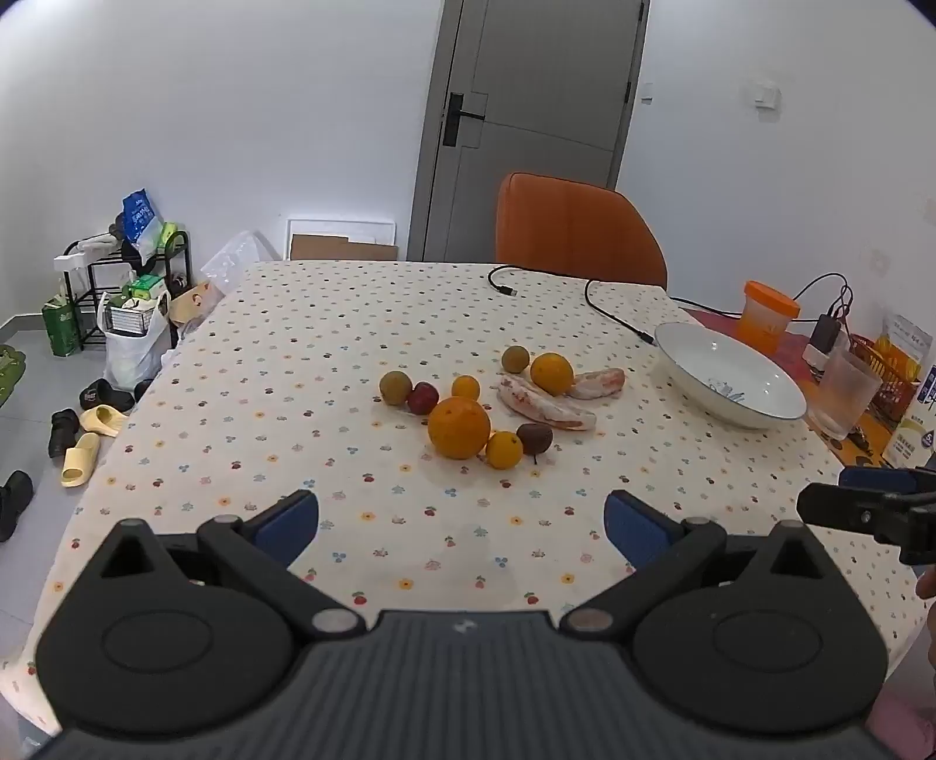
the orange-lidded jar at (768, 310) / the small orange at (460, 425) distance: 55 cm
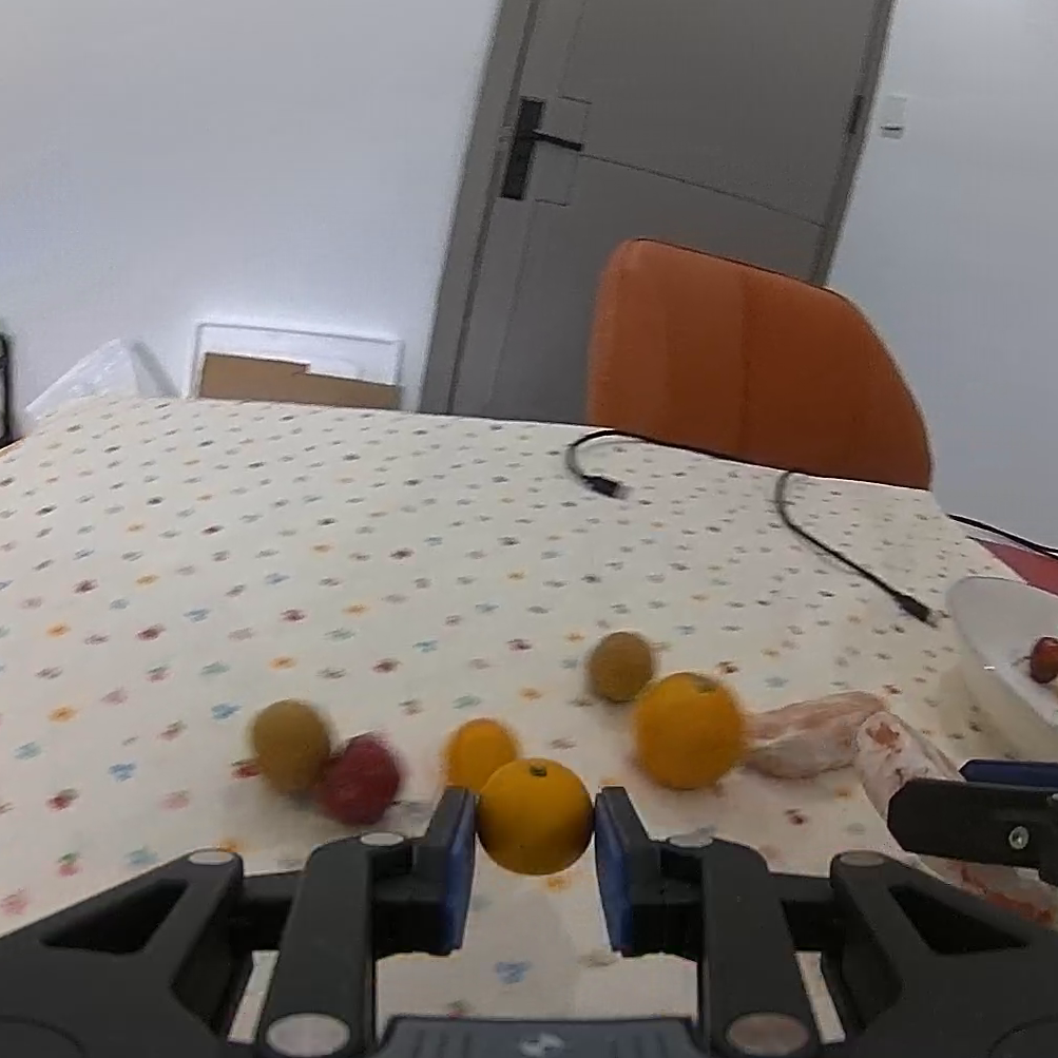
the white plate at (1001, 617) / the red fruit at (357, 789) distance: 36 cm
